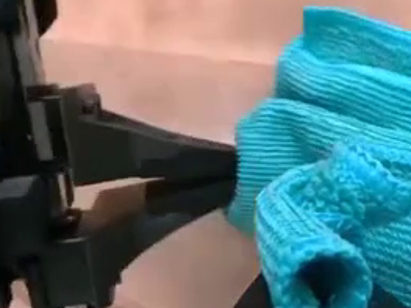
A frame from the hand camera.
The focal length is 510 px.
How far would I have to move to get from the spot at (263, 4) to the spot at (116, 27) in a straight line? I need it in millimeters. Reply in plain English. That's roughly 109 mm.
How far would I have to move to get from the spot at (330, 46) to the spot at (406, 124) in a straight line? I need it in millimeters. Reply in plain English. That's roughly 44 mm.
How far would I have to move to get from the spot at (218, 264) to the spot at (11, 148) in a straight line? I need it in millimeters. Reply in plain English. That's roughly 105 mm.
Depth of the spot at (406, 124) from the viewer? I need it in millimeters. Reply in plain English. About 151 mm.
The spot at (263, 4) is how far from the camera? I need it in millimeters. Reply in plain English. Roughly 216 mm from the viewpoint.
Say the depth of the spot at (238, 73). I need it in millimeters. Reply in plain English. It's 226 mm away.
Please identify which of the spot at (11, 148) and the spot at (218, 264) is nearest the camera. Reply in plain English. The spot at (11, 148), I think.
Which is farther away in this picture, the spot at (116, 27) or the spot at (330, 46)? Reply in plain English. The spot at (116, 27) sits farther back.
